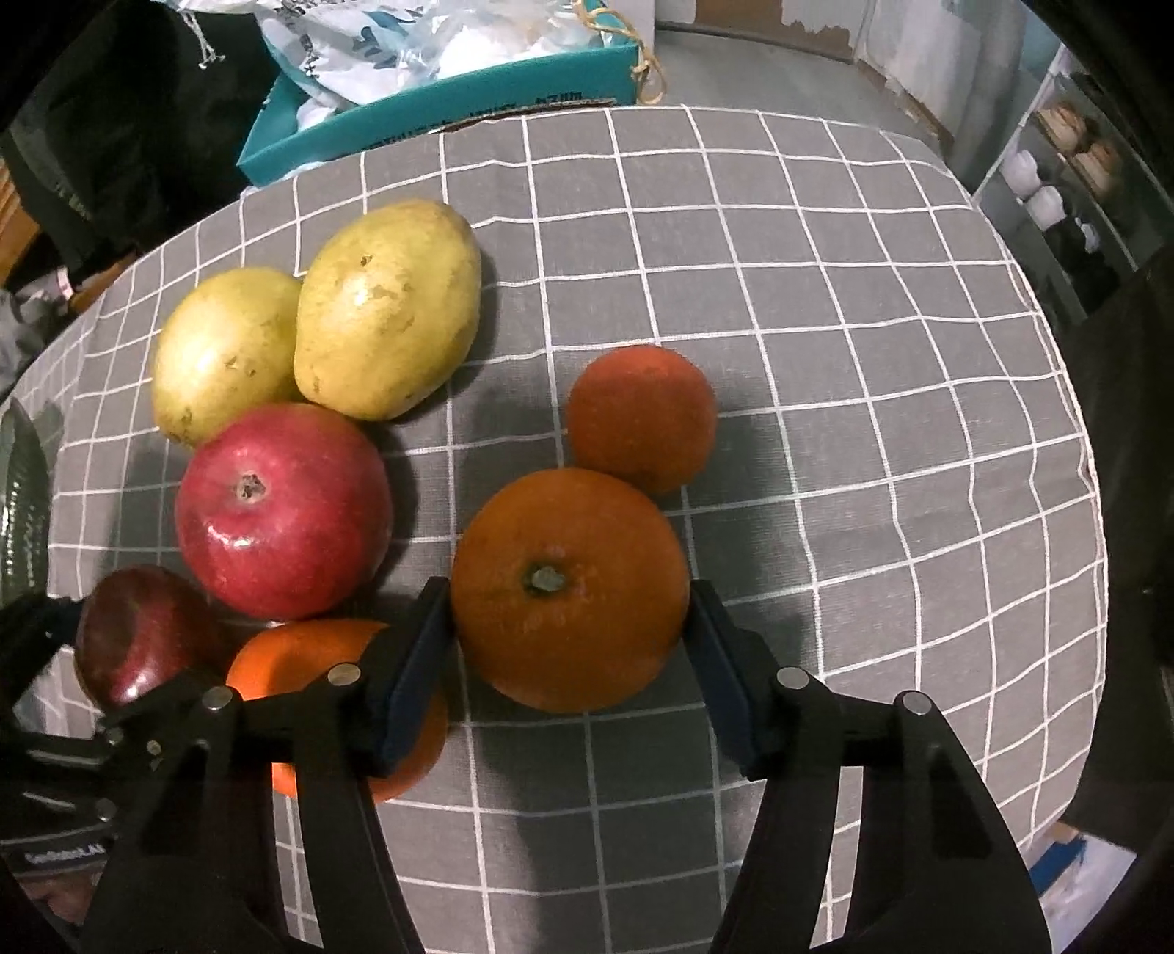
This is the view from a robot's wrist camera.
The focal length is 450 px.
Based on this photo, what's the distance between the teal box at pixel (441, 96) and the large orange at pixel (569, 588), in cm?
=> Roughly 36.3 centimeters.
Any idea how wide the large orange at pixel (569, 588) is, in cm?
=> Around 5.6 centimeters, I'd say.
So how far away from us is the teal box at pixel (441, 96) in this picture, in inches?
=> Maybe 9.7 inches.
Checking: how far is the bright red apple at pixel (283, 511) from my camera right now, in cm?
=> Close to 10.0 centimeters.
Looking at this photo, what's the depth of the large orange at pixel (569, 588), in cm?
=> The large orange at pixel (569, 588) sits about 9.1 centimeters away.
